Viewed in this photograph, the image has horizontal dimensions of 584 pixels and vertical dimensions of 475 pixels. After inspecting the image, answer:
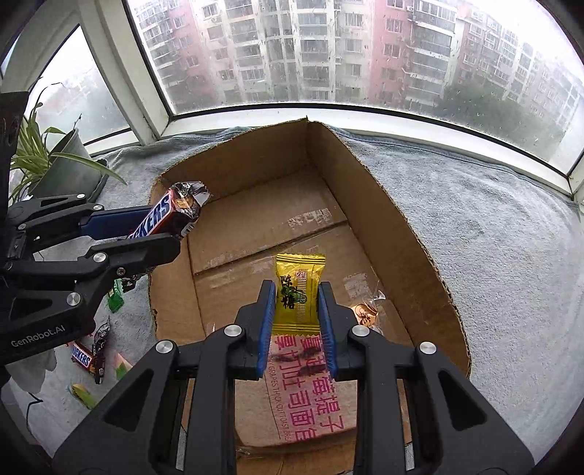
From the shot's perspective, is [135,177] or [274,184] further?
[135,177]

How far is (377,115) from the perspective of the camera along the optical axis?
265mm

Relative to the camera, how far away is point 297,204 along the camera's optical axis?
0.217 meters

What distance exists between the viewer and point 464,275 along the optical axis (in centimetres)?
16.7

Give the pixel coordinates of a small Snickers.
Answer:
[82,356]

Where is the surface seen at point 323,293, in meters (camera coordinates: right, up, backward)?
(0.014, -0.030, -0.104)

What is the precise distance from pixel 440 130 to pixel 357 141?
5.22 inches

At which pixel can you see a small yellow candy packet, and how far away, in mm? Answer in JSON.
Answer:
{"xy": [298, 289], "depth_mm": 112}

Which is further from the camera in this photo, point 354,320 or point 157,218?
point 157,218

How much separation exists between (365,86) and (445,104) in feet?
0.387

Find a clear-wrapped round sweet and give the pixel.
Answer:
(365, 314)

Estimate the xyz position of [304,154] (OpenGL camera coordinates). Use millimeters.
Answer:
(12, 81, -227)

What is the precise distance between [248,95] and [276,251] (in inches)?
9.31

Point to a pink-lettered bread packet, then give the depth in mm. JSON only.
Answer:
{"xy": [310, 395], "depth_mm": 102}

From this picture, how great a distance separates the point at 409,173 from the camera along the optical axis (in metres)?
0.233

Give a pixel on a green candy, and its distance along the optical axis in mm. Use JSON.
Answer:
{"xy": [115, 298], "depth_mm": 183}

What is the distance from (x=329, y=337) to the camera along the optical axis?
0.248ft

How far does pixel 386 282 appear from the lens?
0.544ft

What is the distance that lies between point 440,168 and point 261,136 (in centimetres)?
21.9

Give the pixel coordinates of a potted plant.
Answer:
(62, 168)

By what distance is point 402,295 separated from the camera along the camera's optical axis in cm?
14.9

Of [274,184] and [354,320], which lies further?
[274,184]

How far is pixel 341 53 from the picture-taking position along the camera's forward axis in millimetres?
206
